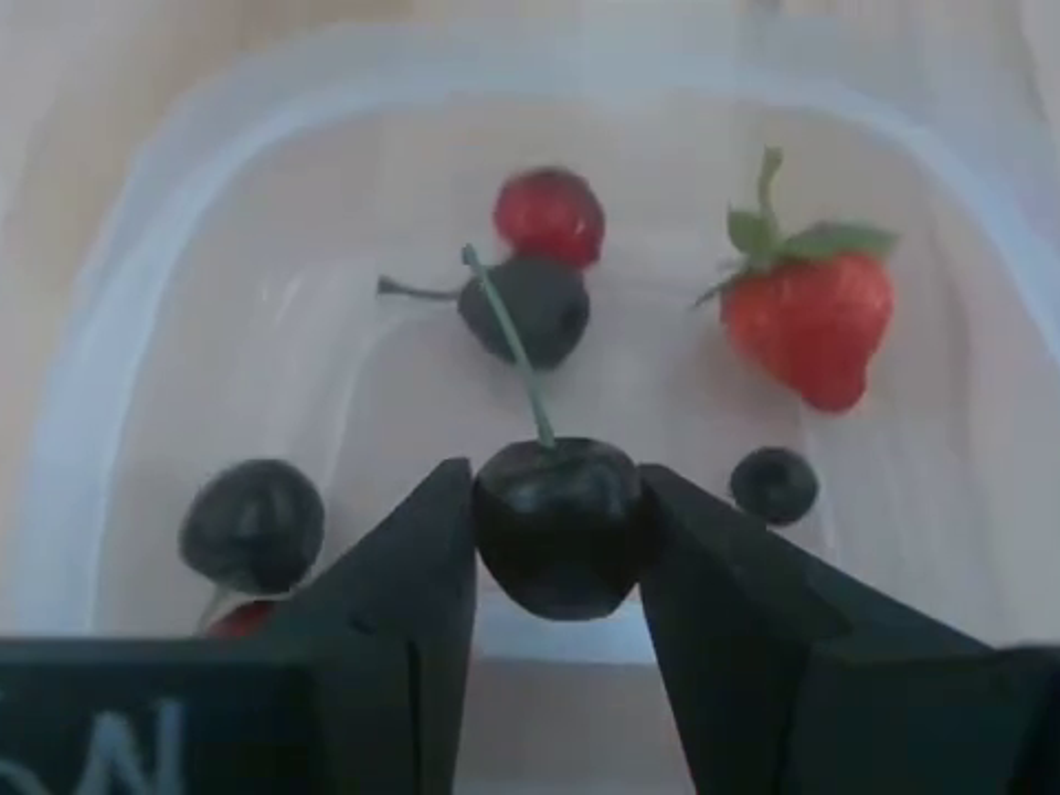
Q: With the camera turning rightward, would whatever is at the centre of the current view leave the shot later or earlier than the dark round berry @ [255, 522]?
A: later
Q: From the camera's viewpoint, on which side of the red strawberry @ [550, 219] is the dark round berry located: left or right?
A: left
